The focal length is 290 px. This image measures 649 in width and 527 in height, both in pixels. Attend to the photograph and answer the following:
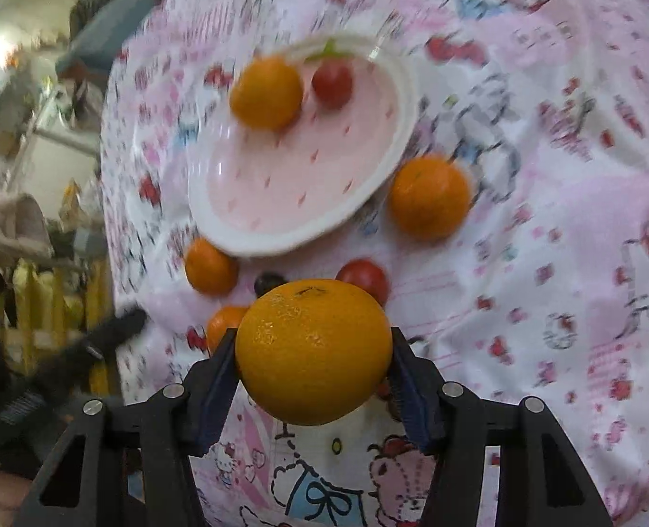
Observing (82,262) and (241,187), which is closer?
(241,187)

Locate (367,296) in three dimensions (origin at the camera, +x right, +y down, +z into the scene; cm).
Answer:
(1.6, 1.3, 11.1)

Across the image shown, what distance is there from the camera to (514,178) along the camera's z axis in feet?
0.435

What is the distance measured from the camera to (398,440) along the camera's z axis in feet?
0.414

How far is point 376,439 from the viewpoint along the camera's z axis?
0.431 feet

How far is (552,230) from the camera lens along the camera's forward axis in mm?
113

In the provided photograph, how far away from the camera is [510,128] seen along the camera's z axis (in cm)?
13.3

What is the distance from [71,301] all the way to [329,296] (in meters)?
1.962

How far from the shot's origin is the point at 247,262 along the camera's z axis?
209 mm

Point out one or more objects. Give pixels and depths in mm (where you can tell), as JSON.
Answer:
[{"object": "tomato", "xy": [365, 278], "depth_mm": 148}, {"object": "mandarin", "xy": [429, 198], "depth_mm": 129}, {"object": "plate", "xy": [239, 238], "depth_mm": 192}, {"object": "dark grape", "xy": [268, 283]}]

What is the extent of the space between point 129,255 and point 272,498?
27.3 cm

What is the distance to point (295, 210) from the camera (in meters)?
0.200

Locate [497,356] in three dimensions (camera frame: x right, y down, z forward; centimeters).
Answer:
(8.4, 4.5, 11.8)

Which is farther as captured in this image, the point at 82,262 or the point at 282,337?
the point at 82,262

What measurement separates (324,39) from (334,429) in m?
0.287

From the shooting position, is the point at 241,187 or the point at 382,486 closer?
the point at 382,486

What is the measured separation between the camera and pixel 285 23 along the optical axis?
0.237 m

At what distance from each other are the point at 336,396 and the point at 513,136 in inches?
6.45
